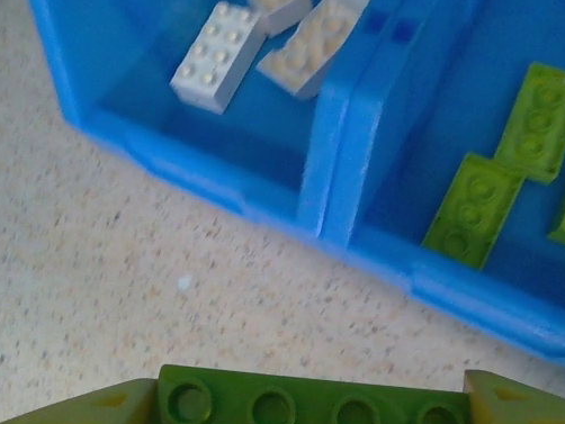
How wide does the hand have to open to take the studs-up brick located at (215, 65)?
about 3.6 cm

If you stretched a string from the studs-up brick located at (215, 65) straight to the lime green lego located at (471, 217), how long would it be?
about 17.2 cm

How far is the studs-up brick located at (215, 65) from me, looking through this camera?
about 26.5 cm

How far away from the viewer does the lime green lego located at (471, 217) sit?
about 22.5 cm

